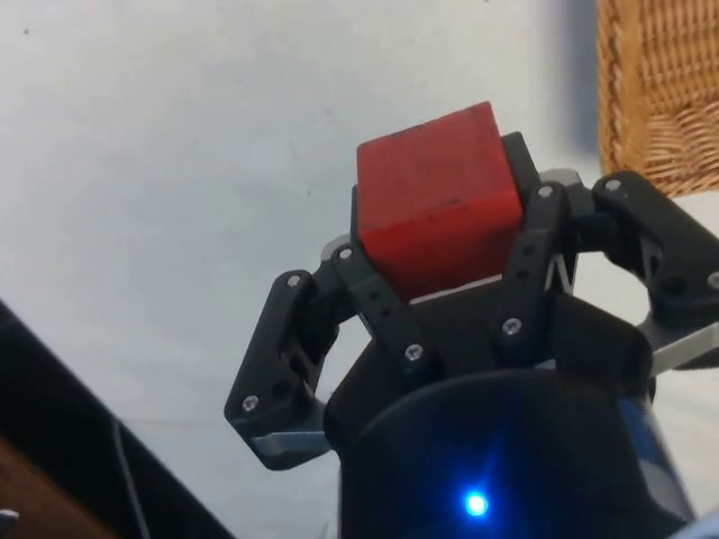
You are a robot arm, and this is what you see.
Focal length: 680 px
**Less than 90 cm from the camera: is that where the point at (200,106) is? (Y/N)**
Y

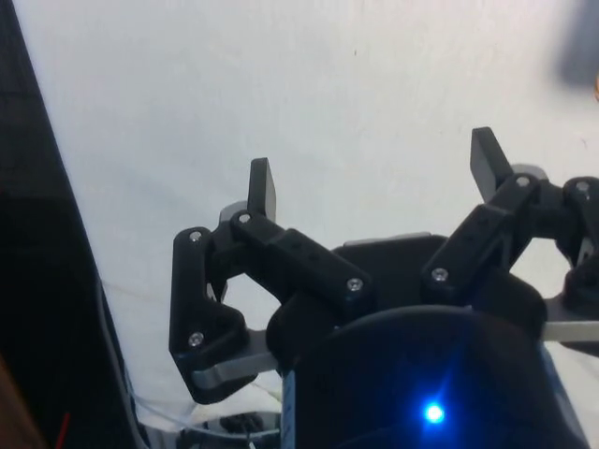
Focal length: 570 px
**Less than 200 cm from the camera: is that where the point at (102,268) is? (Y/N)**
Y

